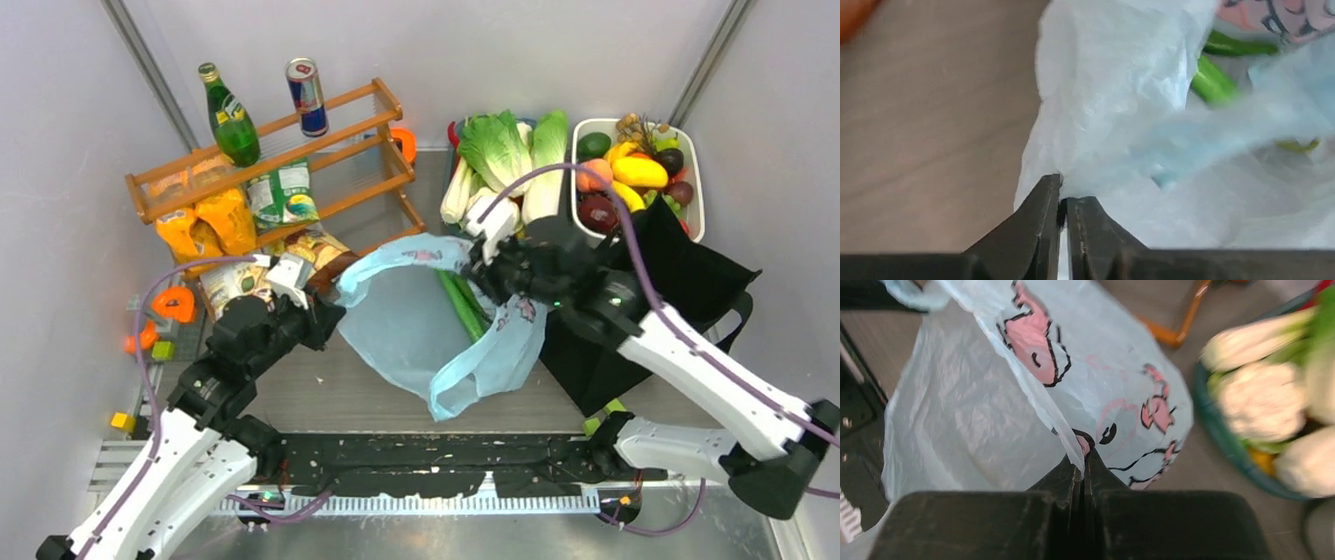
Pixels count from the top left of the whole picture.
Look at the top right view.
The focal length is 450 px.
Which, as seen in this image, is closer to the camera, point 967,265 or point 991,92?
point 967,265

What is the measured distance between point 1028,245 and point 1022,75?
11.84 inches

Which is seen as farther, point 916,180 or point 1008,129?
point 1008,129

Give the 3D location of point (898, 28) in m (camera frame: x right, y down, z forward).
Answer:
(-0.154, -0.091, 0.354)

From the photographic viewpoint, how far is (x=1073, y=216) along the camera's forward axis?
108 millimetres

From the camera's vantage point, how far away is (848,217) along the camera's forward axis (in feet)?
0.98

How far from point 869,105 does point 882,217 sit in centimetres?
8.5

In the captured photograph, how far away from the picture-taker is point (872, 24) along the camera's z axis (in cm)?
34.8

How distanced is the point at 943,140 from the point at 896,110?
42 millimetres

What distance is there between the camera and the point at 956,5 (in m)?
0.38

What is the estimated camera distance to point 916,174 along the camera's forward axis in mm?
323

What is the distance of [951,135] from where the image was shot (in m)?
0.34

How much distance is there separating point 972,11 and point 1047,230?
1.049 ft

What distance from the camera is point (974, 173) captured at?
33.8 cm

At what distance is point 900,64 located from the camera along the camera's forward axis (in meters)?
0.34

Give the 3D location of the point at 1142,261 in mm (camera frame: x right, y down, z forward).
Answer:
(4, 9, 35)
